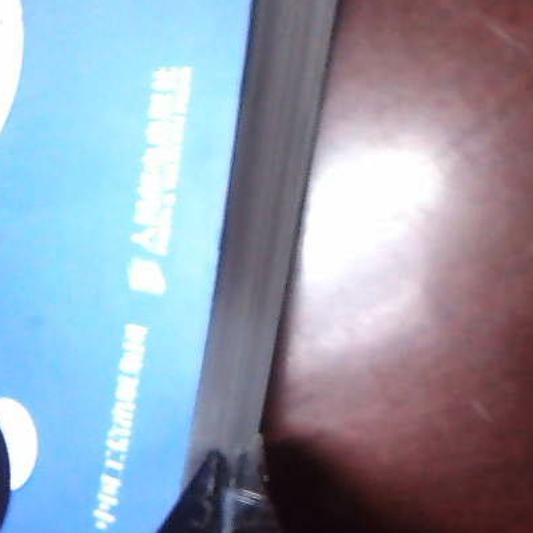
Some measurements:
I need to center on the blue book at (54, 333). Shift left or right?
left

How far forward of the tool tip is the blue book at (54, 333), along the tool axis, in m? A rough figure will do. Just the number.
0.03

